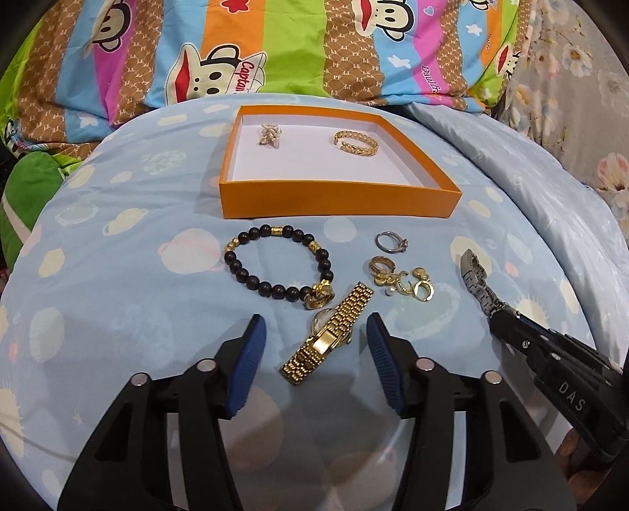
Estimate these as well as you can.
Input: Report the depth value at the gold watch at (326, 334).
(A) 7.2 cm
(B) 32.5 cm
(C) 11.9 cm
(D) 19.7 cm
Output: C
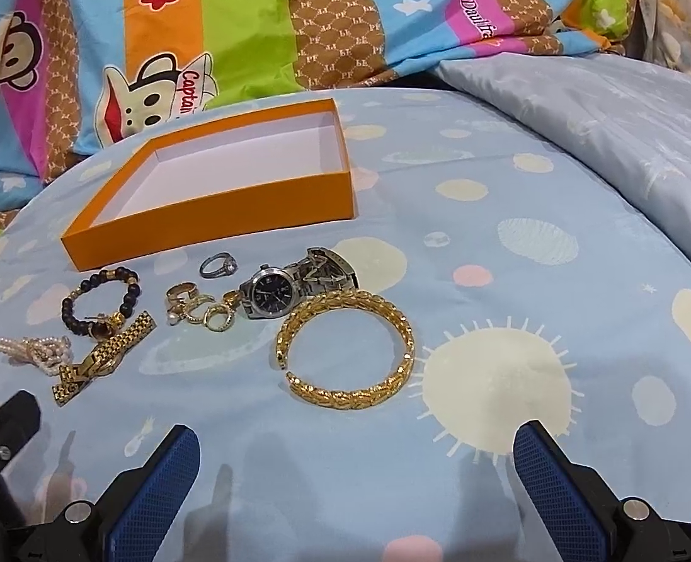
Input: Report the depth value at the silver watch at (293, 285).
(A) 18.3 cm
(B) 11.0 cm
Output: A
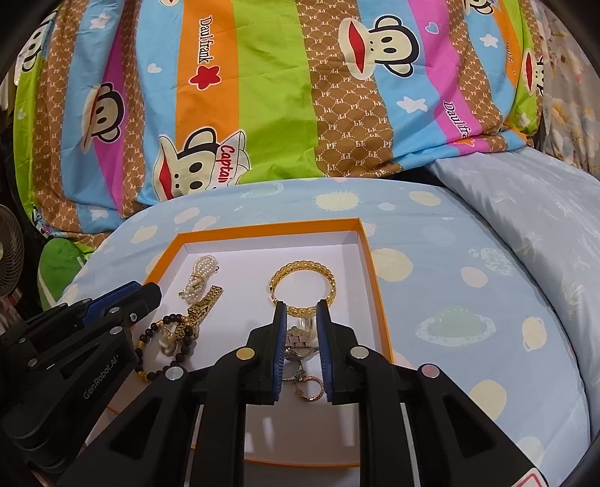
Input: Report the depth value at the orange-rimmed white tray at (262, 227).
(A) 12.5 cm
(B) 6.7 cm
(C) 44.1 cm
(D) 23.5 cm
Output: D
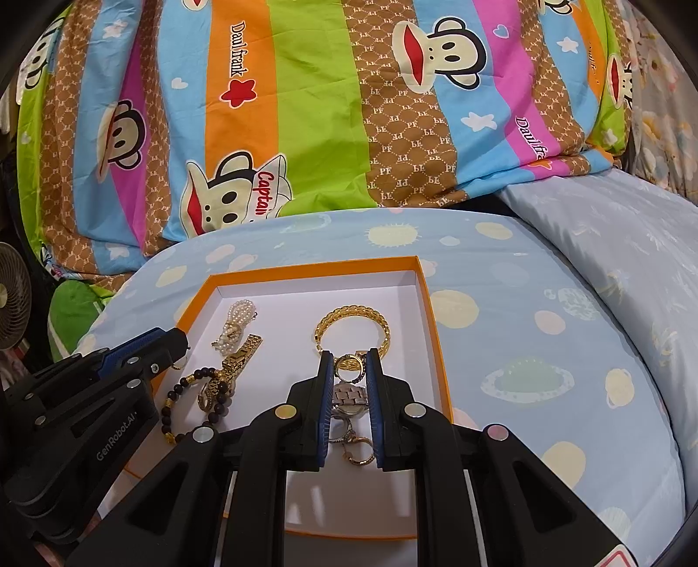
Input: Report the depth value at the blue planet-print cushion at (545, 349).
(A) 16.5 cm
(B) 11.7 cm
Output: A
